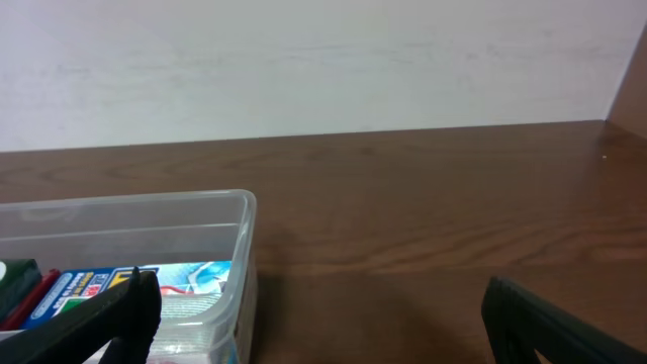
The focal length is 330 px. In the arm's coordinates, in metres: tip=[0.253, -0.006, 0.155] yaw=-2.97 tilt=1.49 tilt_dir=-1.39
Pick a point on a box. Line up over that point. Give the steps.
Box: at (187, 226)
Spot straight below the gripper: below the picture
Gap right in the picture ≈ -0.129 m
Gap up in the picture ≈ 0.168 m
Picture right, in the arm's axes = (cos(yaw), sin(yaw)) = (cos(-2.97), sin(-2.97)) = (-0.985, -0.171)
Picture up, in the arm's axes = (-sin(yaw), cos(yaw)) = (0.171, -0.985)
Move = gap right × picture right + gap up × picture up = -0.129 × (-0.985, -0.171) + 0.168 × (0.171, -0.985) = (0.156, -0.143) m
Goal = tip + move = (0.253, -0.006) + (0.156, -0.143) = (0.409, -0.149) m
Distance to move = √(0.156² + (-0.143)²) = 0.212 m
Lined up before moving (within 0.02 m)? 0.212 ≥ 0.02, so no
